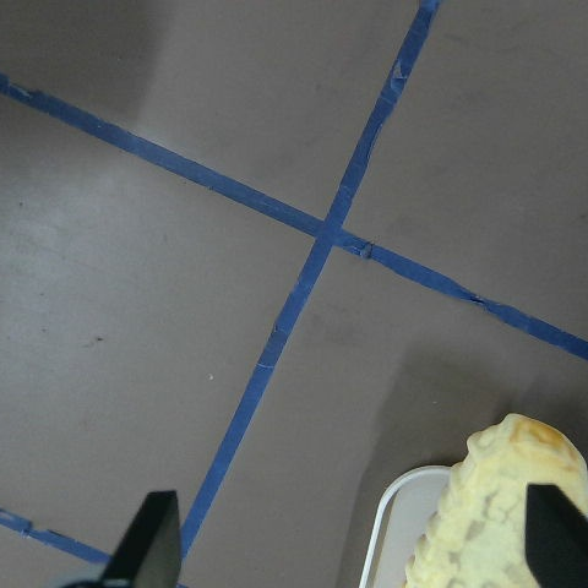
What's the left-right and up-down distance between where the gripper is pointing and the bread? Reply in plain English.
In its own frame, the gripper should go toward the bread by 2.8 inches to the right and 3.4 inches down.

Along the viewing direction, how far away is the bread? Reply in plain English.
The bread lies at roughly 11.4 inches from the camera.

